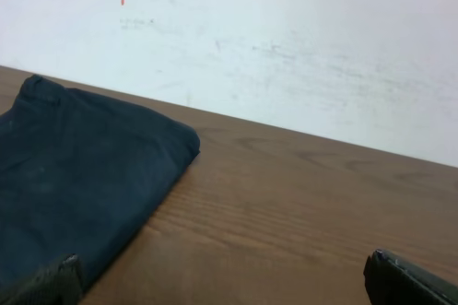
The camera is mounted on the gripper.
<question>What advance is still needed to bring the fingertips level with the navy cloth located at x=52, y=181?</question>
<answer>19.0 centimetres.</answer>
<question>left or right of the jaws: the navy cloth located at x=52, y=181</question>
<answer>Left.</answer>
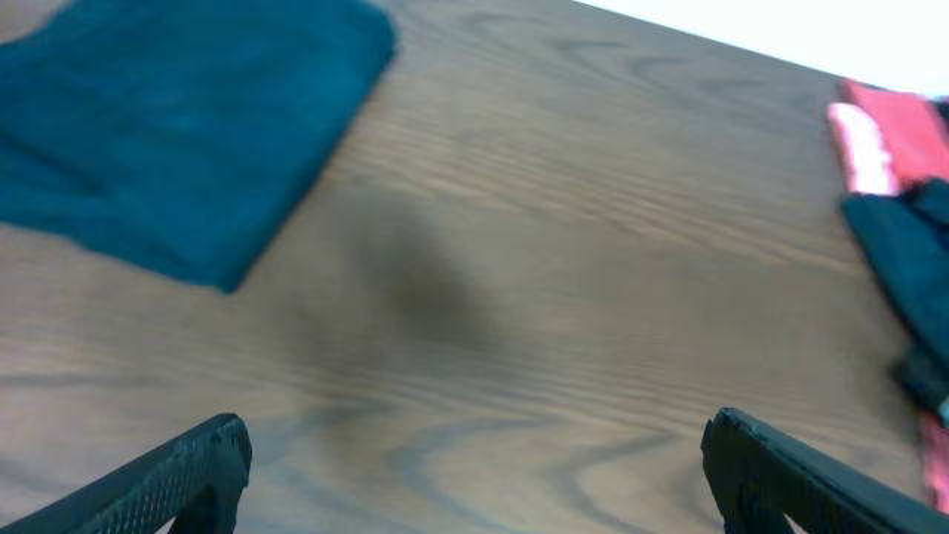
<question>What advance is still needed to bring the fingertips level with the navy cloth located at x=180, y=101?</question>
<answer>31.3 centimetres.</answer>
<question>left or right of the jaws: the navy cloth located at x=180, y=101</question>
<answer>Left.</answer>
